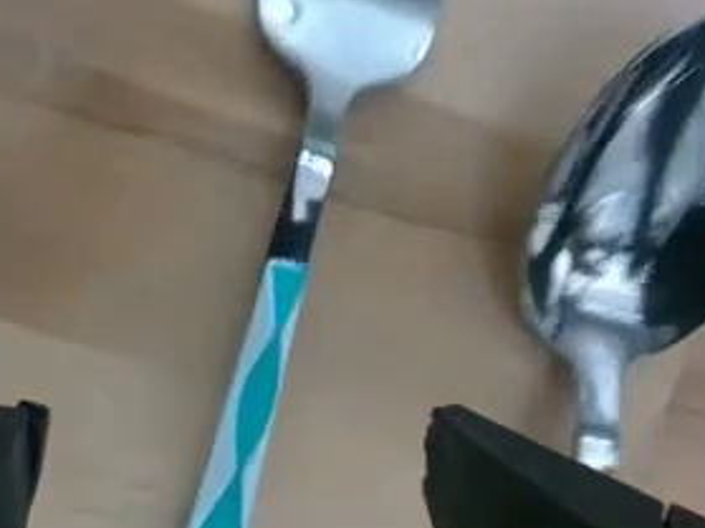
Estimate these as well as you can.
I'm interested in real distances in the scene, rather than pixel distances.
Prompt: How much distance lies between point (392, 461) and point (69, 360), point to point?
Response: 62 millimeters

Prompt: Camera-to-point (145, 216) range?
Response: 139 millimeters

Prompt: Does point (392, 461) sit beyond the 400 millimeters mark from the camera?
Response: no

